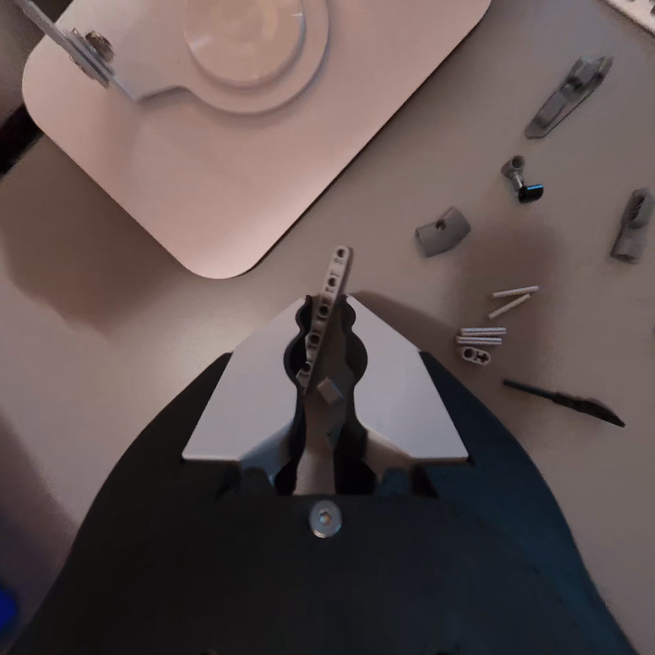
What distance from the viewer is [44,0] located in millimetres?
153

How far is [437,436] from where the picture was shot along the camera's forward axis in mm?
67

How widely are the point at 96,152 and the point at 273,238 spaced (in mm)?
109

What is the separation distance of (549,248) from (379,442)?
152 mm

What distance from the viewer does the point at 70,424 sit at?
6.41 inches

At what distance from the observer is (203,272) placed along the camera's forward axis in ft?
0.50

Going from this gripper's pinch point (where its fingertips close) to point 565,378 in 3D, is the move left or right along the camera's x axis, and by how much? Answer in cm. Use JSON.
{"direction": "right", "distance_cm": 13.0}

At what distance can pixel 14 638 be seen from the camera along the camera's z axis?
6.65 inches

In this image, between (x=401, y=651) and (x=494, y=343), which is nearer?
(x=401, y=651)

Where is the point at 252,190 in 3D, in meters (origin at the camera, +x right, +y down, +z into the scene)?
(-0.041, -0.075, 0.150)

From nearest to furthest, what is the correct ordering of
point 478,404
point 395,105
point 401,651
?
point 401,651 → point 478,404 → point 395,105

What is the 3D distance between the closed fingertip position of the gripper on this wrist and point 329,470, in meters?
0.10

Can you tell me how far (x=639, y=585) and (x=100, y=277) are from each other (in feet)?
1.15

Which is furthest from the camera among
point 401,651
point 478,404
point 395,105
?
point 395,105

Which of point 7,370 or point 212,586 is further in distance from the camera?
point 7,370

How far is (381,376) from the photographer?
8.5 cm

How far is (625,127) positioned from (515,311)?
0.360 ft

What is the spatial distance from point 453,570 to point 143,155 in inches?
8.25

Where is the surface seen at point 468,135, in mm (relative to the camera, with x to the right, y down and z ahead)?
(76, -103, 147)

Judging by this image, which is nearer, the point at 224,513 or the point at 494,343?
the point at 224,513

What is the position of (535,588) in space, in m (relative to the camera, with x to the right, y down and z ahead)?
(0.031, 0.039, 0.041)

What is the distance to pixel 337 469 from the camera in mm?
157

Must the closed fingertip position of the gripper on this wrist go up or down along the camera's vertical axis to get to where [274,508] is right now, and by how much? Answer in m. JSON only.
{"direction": "down", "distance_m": 0.049}

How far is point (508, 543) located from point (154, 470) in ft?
0.23

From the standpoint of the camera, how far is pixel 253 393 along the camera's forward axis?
79 millimetres

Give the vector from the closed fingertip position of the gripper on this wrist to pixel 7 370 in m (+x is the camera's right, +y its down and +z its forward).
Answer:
(-0.190, 0.041, 0.011)

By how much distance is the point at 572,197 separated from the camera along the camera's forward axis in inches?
5.76
